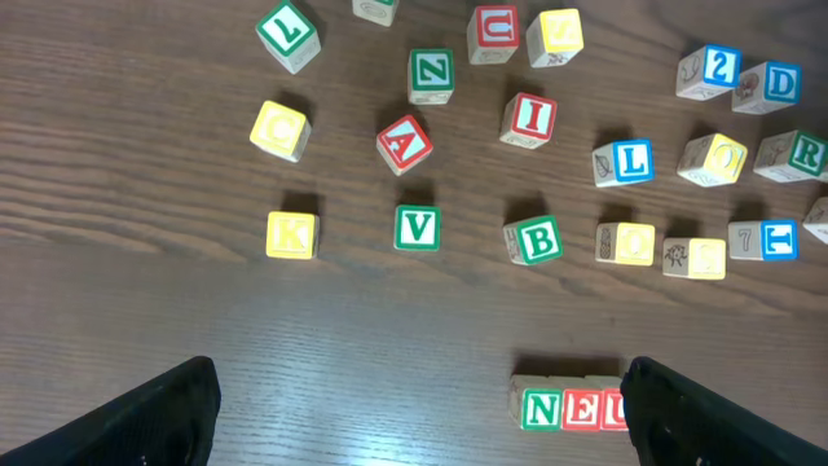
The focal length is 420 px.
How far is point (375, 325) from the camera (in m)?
0.317
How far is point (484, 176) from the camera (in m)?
0.327
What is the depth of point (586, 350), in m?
0.335
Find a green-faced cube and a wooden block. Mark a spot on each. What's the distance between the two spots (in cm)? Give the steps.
Green-faced cube: at (430, 62), depth ≈ 29.3 cm
Wooden block: at (712, 65), depth ≈ 31.6 cm
Gap in the image plane ≈ 21.5 cm
Depth gap = 31.6 - 29.3 = 2.3 cm
Total distance = √(gap in the image plane² + depth gap²) = √(21.5² + 2.3²) = 21.6 cm
